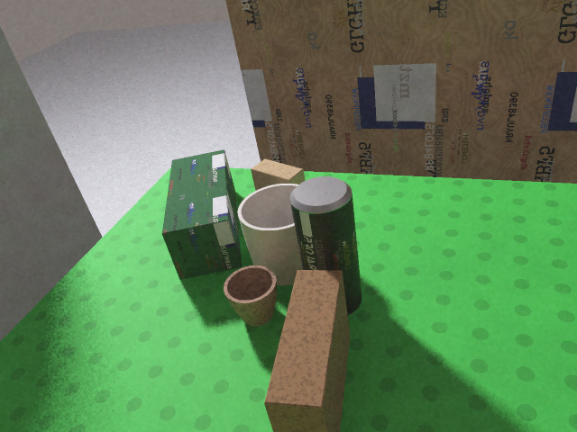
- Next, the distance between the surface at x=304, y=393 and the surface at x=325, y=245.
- 0.135 meters
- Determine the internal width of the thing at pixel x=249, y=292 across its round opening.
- 0.044 meters
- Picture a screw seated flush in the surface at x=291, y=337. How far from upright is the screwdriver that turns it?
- 0°
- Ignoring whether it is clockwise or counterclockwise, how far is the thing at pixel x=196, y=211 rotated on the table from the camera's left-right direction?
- 82°
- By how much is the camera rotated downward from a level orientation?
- 35°
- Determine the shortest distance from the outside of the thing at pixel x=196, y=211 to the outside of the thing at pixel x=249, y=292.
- 0.052 meters
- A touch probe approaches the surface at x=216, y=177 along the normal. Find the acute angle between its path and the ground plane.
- 90°
